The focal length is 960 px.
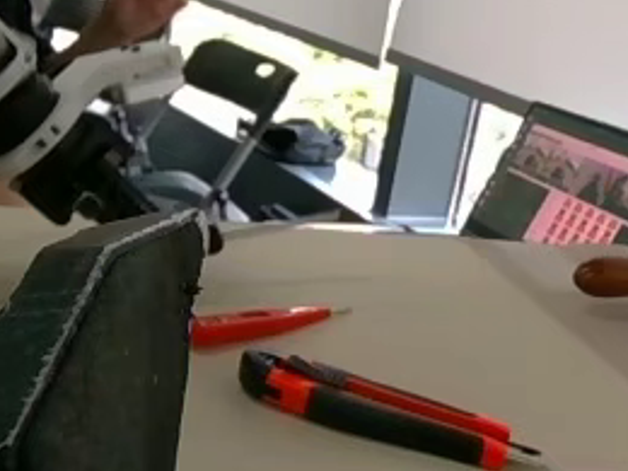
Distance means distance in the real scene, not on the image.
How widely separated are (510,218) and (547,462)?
0.756 metres

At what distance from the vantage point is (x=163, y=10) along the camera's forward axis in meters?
0.697

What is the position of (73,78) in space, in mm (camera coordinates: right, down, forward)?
(-120, -80, 500)

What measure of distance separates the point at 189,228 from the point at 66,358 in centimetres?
3.8

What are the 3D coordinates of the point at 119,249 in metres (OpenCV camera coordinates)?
(-0.016, 0.001, 0.083)

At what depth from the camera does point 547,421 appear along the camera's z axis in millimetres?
510

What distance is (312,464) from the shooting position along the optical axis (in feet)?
1.403

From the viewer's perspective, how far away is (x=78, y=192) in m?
0.521

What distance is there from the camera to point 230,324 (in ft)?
1.666

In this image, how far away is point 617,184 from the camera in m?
1.067

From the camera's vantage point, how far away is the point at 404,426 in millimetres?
442

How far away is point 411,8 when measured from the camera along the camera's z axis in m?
1.414

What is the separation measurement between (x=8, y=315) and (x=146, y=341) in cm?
1.4

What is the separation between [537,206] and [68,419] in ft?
3.734

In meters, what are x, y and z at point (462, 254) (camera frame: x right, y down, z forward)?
(0.126, 0.016, 0.798)

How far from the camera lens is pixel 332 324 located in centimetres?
58.4
